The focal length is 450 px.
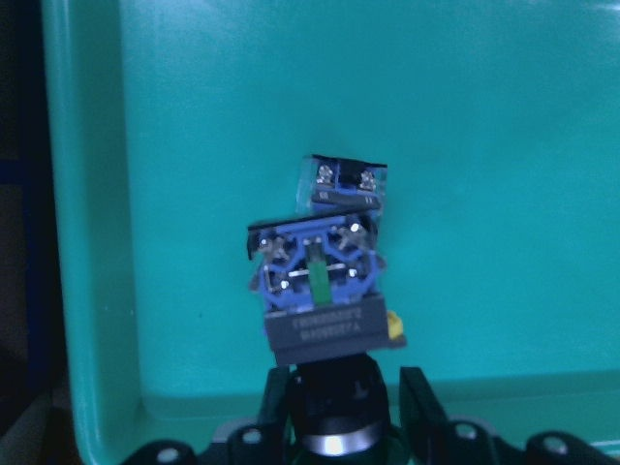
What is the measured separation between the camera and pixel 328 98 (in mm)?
198

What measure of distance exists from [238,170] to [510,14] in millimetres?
140

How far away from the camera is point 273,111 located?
0.196 meters

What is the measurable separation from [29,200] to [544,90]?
233 millimetres

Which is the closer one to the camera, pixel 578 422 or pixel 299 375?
pixel 299 375

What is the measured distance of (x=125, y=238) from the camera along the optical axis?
19.3 cm

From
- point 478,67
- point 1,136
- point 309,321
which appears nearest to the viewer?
point 309,321

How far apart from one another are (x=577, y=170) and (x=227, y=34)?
17.4 cm

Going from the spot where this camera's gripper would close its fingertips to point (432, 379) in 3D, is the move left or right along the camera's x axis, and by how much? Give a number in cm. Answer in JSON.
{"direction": "right", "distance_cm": 4.8}

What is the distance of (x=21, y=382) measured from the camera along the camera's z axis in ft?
0.598

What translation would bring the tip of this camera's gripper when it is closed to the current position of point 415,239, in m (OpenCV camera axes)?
(0.037, -0.054, 0.052)

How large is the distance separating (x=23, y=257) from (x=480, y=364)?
0.216 metres

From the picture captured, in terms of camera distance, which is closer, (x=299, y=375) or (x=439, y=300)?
(x=299, y=375)

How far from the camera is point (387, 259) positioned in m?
0.212

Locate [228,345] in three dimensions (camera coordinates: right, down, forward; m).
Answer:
(-0.039, 0.052, 0.208)

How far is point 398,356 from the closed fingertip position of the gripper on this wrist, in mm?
66

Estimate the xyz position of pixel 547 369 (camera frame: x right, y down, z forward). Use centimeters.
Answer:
(12.0, 7.0, 22.9)

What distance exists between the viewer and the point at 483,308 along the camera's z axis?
0.723 feet

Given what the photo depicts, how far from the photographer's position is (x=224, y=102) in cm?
19.3

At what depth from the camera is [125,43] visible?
7.29 inches

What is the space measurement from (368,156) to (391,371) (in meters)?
0.104

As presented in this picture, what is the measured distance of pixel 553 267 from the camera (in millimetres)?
221

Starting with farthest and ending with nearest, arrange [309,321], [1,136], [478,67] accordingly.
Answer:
[478,67] > [1,136] > [309,321]

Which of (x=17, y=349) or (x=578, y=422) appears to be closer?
(x=17, y=349)

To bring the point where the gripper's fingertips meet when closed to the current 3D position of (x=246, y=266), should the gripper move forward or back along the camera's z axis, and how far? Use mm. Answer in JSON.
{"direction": "forward", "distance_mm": 44}

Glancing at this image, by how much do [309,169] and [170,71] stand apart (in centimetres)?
7.3

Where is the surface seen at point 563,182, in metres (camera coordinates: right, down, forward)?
(0.121, -0.024, 0.216)
